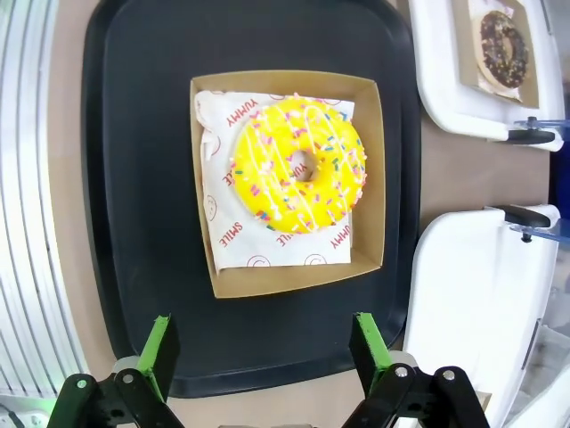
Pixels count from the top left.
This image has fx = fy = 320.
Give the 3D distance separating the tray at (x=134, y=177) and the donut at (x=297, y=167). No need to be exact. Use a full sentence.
The Euclidean distance from the tray at (x=134, y=177) to the donut at (x=297, y=167) measures 117 millimetres.
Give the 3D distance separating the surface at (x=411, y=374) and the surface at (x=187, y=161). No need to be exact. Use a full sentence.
The Euclidean distance from the surface at (x=411, y=374) to the surface at (x=187, y=161) measures 195 millimetres.
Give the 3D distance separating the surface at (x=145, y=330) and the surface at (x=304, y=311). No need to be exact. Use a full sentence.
The Euclidean distance from the surface at (x=145, y=330) to the surface at (x=304, y=311) measures 134 millimetres.
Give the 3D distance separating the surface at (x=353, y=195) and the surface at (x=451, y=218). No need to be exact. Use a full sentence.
The Euclidean distance from the surface at (x=353, y=195) to the surface at (x=451, y=218) measures 121 millimetres.
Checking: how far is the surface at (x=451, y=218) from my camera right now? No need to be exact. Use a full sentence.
Looking through the camera, the surface at (x=451, y=218) is about 270 millimetres away.
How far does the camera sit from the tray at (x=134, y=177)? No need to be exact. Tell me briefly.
The camera depth at the tray at (x=134, y=177) is 213 millimetres.
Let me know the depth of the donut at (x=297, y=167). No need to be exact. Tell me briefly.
The depth of the donut at (x=297, y=167) is 218 millimetres.
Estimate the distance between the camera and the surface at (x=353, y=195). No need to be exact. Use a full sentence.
The z-distance from the camera to the surface at (x=353, y=195) is 217 millimetres.
